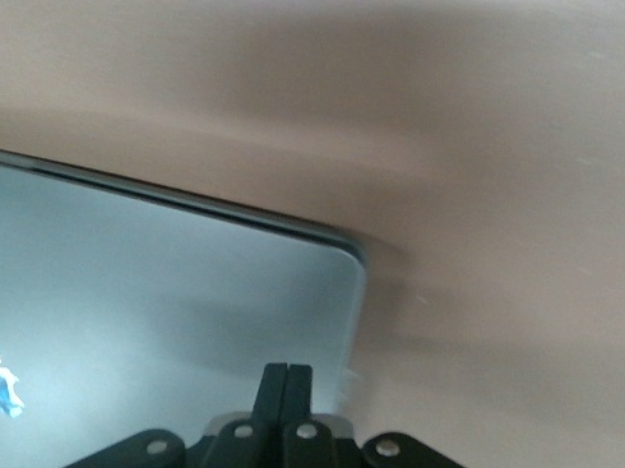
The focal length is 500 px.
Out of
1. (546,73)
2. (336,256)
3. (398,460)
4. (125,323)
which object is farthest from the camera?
(125,323)

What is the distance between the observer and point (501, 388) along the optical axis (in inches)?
7.19

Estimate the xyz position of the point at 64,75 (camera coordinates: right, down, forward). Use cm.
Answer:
(-8.5, -5.5, 16.9)

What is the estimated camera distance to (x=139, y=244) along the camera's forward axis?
17.8 cm

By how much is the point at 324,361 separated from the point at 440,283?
2.00 inches

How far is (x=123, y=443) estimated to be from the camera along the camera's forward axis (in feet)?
0.373

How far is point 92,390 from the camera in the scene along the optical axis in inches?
8.35

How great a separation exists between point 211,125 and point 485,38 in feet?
0.295

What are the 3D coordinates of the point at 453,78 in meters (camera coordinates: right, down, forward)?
(0.042, -0.046, 0.143)

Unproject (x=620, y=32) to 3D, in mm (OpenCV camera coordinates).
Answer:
(84, -55, 130)

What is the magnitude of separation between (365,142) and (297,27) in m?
0.041

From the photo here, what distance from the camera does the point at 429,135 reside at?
0.152m

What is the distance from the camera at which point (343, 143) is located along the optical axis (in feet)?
0.518

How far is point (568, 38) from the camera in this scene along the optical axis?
0.133 meters

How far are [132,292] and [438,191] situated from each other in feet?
0.385

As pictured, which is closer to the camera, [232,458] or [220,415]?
[232,458]

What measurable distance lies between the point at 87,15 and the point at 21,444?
199 mm

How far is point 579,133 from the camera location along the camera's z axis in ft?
0.466

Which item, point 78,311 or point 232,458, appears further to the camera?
point 78,311

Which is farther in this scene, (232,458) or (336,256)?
(336,256)

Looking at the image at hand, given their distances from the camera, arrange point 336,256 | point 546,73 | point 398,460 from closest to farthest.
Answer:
point 398,460, point 546,73, point 336,256

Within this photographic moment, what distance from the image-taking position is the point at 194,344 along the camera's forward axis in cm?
19.1

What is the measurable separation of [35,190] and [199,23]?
0.086 m
